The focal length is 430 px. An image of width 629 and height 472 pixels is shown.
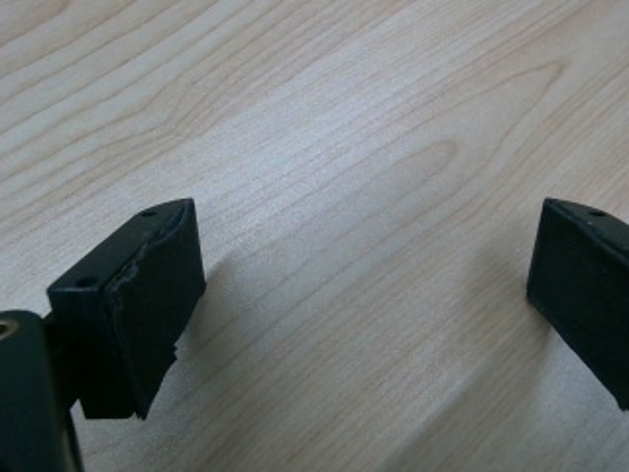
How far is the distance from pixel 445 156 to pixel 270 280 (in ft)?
0.190

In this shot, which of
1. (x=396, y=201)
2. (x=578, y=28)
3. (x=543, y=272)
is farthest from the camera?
(x=578, y=28)

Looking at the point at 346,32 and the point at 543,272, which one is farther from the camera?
the point at 346,32

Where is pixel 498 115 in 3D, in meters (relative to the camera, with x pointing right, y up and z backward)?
(0.053, 0.035, -0.120)

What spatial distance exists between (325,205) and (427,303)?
0.036 metres

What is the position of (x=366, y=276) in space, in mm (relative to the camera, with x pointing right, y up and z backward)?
(13, -10, -103)

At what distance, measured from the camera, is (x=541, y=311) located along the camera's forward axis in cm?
9.4

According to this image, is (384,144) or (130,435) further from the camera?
(384,144)

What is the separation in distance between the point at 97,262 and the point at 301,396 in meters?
0.050

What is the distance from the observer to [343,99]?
125mm

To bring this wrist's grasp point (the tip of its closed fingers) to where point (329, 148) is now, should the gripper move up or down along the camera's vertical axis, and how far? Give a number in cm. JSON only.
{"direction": "up", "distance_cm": 2.6}

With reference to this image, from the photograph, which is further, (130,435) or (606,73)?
(606,73)

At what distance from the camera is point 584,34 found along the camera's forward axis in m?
0.132

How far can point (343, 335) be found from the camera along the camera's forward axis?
97 mm

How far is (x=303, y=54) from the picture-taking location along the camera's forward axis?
133mm

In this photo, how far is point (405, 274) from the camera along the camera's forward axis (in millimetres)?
102

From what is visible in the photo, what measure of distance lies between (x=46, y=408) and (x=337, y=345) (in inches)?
2.30

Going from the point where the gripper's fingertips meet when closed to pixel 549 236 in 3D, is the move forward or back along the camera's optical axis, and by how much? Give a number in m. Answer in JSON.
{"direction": "back", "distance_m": 0.031}

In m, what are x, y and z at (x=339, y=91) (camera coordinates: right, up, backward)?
(0.007, 0.043, -0.126)

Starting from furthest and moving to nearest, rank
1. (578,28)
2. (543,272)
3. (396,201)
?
1. (578,28)
2. (396,201)
3. (543,272)

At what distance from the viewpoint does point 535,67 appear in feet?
0.418

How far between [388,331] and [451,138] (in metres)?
0.058

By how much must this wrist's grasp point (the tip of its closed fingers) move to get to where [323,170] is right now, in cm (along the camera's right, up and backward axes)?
(-1.4, 2.0, -0.4)

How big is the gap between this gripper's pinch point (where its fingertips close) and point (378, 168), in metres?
0.021

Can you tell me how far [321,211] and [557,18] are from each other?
10.5 centimetres

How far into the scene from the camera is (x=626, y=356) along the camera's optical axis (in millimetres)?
62

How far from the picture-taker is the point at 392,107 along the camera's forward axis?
123 mm
